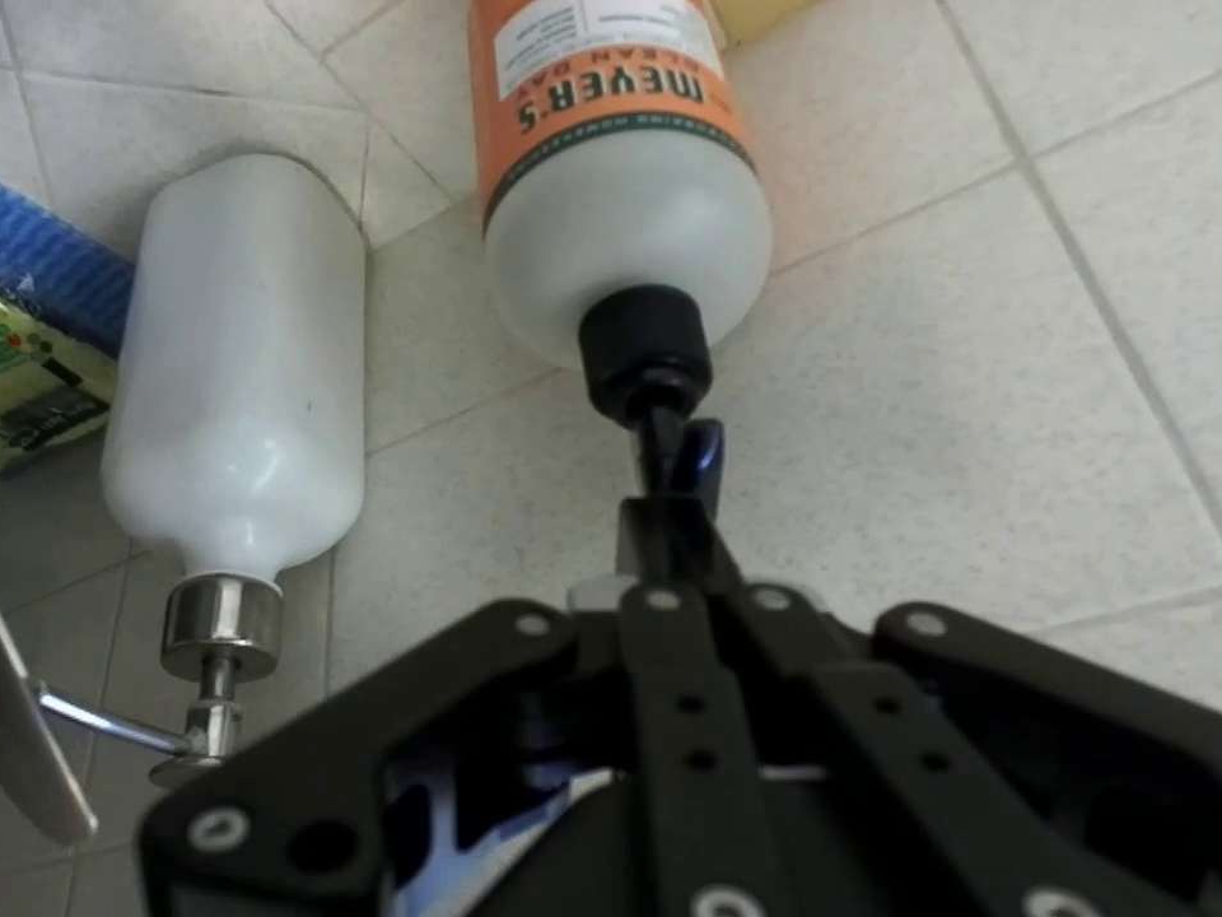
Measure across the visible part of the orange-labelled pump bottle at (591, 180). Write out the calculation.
Real span ≈ 6.3 cm
Opposite edges: (478, 188), (754, 170)
Span in pixels = √((754 - 478)² + (188 - 170)²) = 277 px
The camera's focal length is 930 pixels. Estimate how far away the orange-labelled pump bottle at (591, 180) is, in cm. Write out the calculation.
Depth = focal length × real span / span in pixels = 930 × 6.3 / 277 = 21.2 cm
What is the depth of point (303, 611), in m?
0.298
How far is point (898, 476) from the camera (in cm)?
20.7
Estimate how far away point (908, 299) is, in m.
0.223
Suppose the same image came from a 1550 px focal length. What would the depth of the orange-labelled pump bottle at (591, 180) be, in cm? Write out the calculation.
Depth = focal length × real span / span in pixels = 1550 × 6.3 / 277 = 35.3 cm
